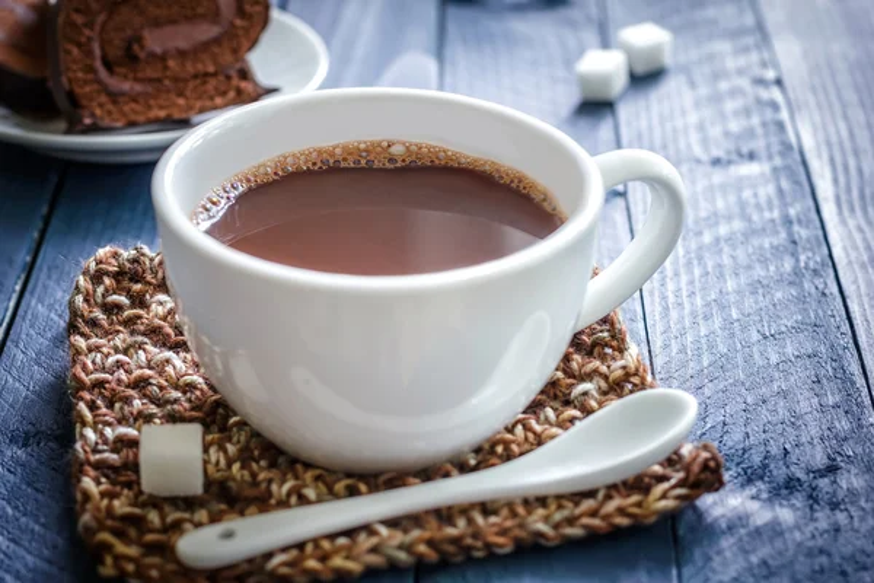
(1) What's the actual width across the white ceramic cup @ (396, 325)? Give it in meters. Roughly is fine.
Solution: 0.11 meters or so.
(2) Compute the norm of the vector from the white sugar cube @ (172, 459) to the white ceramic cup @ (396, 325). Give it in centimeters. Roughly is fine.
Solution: It comes to 6 centimeters.
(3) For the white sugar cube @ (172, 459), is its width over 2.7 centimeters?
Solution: nope
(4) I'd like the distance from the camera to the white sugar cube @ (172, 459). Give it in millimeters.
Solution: Looks like 416 millimeters.
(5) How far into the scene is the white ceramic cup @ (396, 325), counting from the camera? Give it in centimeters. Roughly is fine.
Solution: It's 39 centimeters away.
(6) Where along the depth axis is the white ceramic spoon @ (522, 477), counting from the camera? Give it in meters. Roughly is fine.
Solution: Approximately 0.42 meters.
